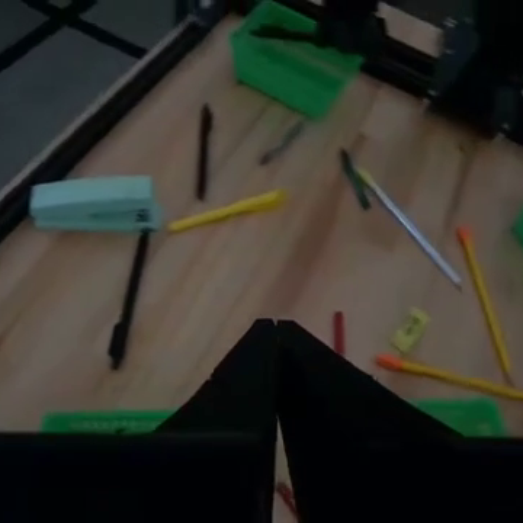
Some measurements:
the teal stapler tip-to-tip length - 11.5 cm
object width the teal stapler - 5.2 cm
